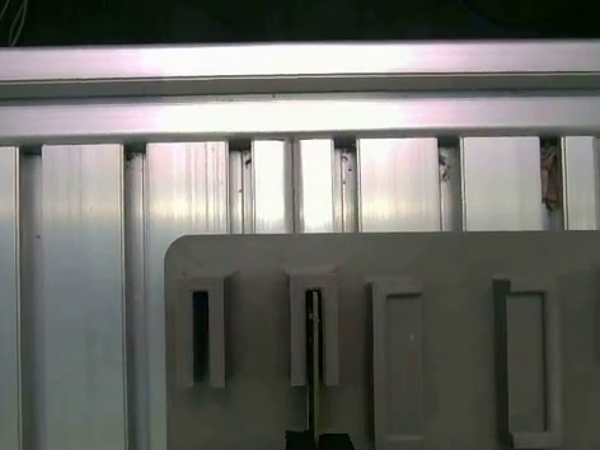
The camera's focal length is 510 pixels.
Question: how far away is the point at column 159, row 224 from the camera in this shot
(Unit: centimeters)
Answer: 18.8 cm

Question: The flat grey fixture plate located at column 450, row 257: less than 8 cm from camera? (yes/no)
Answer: no

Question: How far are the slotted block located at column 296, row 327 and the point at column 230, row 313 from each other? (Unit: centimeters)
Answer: 2.9 cm

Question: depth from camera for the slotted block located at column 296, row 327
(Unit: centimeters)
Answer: 16.1 cm

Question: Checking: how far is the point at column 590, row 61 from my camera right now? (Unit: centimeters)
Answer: 20.2 cm

